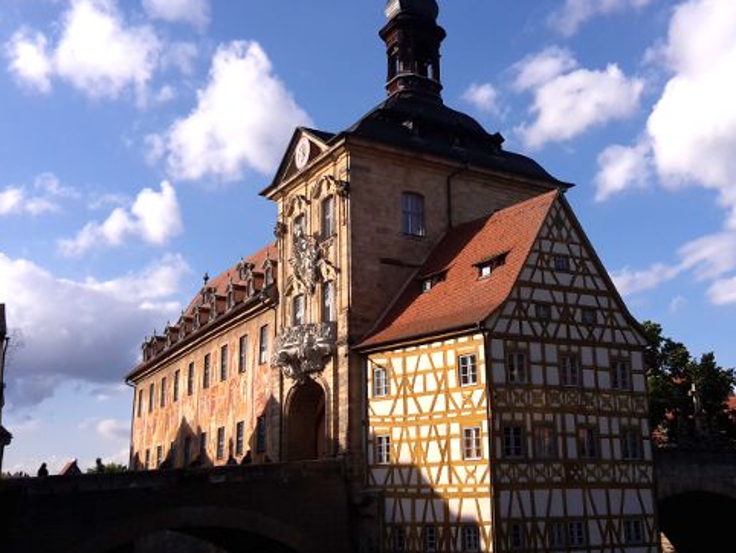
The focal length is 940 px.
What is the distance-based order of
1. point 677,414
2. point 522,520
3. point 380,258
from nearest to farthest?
point 522,520 → point 380,258 → point 677,414

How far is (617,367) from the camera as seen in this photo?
2575 centimetres

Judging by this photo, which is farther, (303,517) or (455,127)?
(455,127)

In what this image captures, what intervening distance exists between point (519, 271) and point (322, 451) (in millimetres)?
10505

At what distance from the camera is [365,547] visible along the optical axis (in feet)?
84.0

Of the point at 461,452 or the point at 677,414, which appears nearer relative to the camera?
the point at 461,452

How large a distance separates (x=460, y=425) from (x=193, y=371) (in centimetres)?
2284

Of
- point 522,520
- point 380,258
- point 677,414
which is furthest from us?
point 677,414

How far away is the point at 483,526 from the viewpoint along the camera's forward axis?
73.5 feet

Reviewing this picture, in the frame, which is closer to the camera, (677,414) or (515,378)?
(515,378)

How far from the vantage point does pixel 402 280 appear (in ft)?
95.9

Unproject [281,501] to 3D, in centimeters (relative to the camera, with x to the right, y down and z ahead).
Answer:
(-227, 594, 2488)

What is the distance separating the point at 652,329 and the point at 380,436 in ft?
72.9

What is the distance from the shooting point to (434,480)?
78.9ft

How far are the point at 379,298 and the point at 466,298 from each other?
3.83 metres

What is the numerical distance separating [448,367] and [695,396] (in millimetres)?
20651

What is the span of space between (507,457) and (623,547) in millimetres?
4275

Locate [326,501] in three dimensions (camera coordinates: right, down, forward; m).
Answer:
(-1.14, 6.12, 25.61)

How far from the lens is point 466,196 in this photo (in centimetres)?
3125

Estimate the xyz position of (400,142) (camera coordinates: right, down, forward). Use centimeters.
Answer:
(105, -426, 2989)

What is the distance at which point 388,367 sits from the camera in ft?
86.0

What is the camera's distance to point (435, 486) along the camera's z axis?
23952mm

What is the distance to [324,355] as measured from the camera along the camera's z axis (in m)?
28.4
